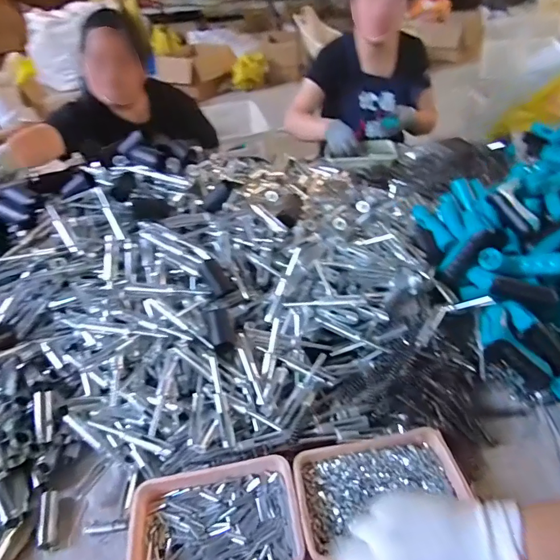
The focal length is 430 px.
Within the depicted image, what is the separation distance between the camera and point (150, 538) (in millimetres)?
501

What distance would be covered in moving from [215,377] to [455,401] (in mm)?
352

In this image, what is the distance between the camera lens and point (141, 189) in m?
0.806

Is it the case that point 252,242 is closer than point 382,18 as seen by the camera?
Yes

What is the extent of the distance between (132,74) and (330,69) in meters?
0.637

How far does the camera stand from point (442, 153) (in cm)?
123.6

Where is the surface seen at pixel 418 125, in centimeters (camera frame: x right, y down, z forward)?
(54.1, -59.2, 171.0)

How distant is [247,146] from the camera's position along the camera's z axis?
2.717 metres

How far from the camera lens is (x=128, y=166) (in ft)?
2.741

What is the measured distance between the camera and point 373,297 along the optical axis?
2.314ft

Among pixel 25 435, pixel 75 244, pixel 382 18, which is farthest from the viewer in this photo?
pixel 382 18

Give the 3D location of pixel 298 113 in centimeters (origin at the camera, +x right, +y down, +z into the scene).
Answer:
(6.6, -58.3, 157.9)

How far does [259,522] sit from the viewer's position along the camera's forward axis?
50.7 cm

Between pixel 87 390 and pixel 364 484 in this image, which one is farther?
pixel 87 390

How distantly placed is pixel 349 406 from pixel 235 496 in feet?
0.660

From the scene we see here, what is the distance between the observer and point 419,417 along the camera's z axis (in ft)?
1.923

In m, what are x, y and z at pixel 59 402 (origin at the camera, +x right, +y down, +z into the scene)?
(-0.325, 0.184, 0.626)

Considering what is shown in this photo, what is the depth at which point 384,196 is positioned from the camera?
1.092 m

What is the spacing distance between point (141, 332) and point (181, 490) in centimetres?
23.7

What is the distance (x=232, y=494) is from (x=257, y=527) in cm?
5.3

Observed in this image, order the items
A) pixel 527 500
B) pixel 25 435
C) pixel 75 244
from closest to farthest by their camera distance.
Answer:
pixel 527 500 < pixel 25 435 < pixel 75 244

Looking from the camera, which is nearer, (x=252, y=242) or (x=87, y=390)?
(x=87, y=390)

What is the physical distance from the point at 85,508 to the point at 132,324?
26.3cm
